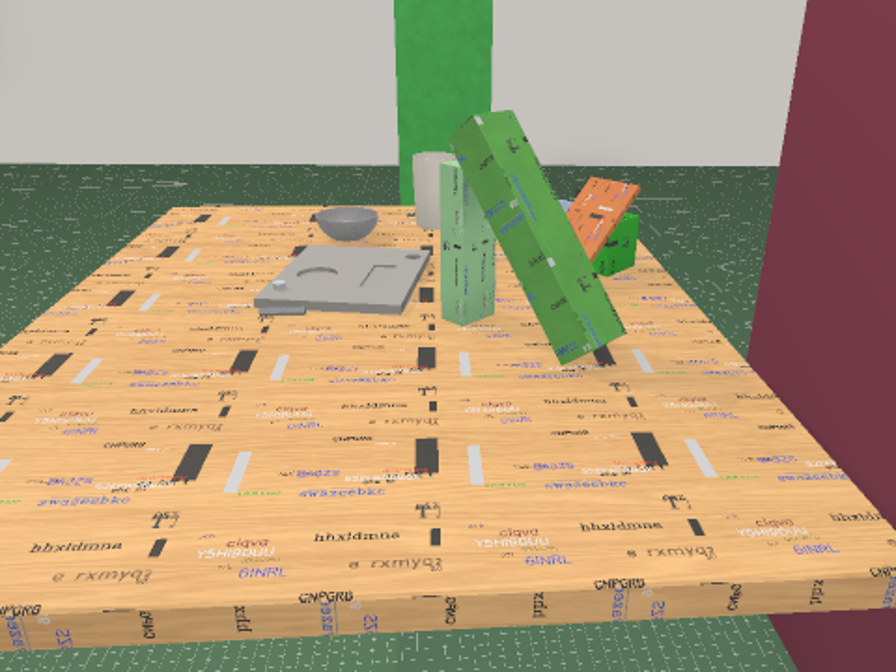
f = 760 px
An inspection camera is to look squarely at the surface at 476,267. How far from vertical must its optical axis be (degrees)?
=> 90
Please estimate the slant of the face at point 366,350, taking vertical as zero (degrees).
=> 90
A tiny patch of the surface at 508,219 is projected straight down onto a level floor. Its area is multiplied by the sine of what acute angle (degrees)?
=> 0
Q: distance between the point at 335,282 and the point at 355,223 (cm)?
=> 19
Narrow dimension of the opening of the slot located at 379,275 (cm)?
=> 3
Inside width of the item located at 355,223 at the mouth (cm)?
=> 9
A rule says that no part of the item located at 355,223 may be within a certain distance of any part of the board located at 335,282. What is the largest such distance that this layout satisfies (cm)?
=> 4
